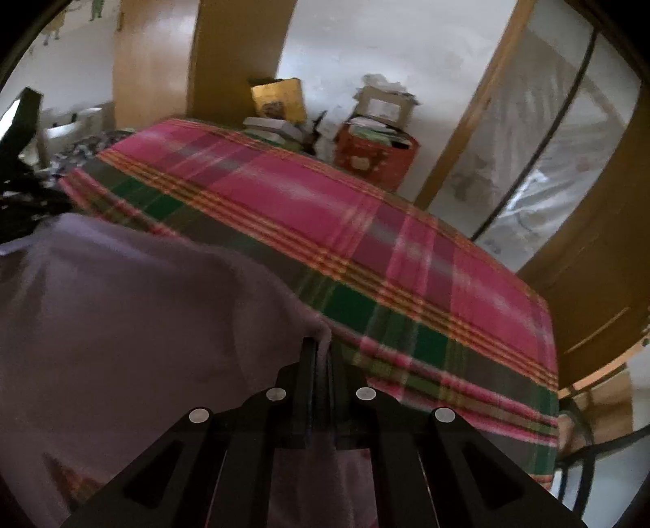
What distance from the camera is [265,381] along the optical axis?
12.6 cm

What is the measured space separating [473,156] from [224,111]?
4.248 feet

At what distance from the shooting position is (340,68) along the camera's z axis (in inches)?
34.03

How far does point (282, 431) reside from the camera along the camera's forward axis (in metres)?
0.06

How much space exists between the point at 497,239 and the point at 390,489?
5.544 feet

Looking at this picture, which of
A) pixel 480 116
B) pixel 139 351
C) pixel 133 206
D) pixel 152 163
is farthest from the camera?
pixel 480 116

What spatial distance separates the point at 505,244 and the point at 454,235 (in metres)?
1.40

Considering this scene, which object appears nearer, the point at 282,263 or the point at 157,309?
the point at 157,309

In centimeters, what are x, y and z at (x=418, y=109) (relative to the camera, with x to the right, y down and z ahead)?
(41.2, -73.9, 85.1)

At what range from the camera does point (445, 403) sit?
0.532 feet

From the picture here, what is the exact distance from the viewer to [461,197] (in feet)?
4.17

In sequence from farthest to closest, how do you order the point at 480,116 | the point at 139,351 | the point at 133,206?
1. the point at 480,116
2. the point at 133,206
3. the point at 139,351

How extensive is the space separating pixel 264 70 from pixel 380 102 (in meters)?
0.63

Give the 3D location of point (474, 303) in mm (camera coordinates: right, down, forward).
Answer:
(164, 26, 237)

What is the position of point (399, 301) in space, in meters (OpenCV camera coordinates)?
(0.065, 0.019, 0.211)

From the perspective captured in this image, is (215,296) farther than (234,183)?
No

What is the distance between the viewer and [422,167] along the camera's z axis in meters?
1.03

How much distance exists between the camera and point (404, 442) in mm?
52

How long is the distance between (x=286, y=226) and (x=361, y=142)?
2.551 feet

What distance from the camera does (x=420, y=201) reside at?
3.777ft

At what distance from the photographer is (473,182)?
3.836ft

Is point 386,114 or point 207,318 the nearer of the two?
point 207,318

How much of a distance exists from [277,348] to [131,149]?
372 mm
